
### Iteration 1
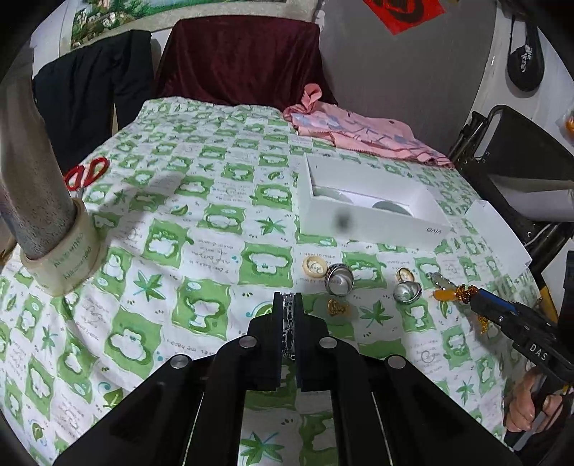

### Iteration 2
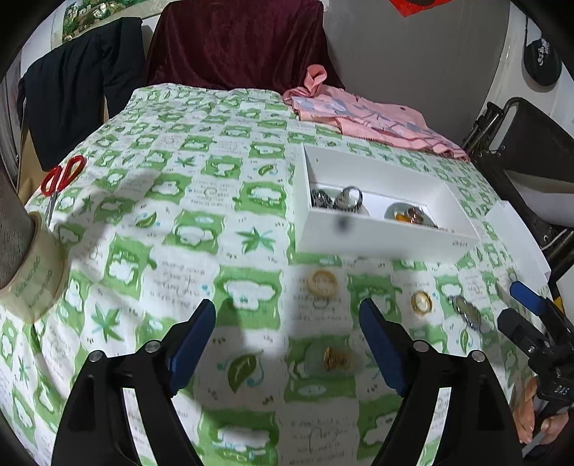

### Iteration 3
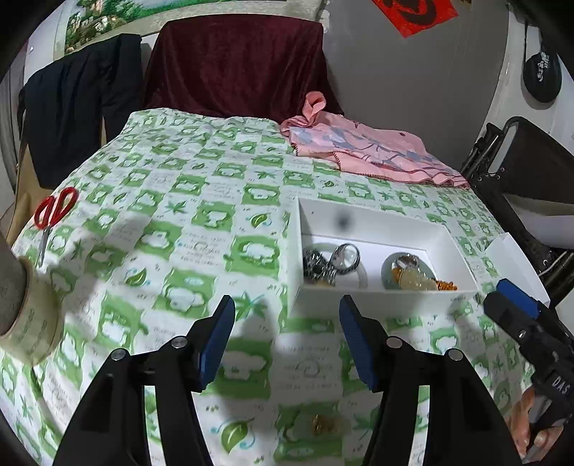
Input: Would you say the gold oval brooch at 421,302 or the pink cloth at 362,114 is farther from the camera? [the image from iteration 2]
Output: The pink cloth
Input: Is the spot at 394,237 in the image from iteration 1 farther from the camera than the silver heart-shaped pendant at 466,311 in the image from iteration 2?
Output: Yes
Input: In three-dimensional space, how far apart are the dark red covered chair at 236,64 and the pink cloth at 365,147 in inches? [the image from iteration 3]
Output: 14.0 inches
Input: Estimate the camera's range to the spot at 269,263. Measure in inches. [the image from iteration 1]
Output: 7.4 inches
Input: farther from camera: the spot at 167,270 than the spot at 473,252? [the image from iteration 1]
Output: No
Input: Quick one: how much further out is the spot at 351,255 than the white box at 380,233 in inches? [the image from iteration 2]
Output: 0.9 inches
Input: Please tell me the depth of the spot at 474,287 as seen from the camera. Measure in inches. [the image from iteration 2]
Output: 6.9 inches
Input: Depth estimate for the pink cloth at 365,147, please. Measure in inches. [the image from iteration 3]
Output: 16.5 inches
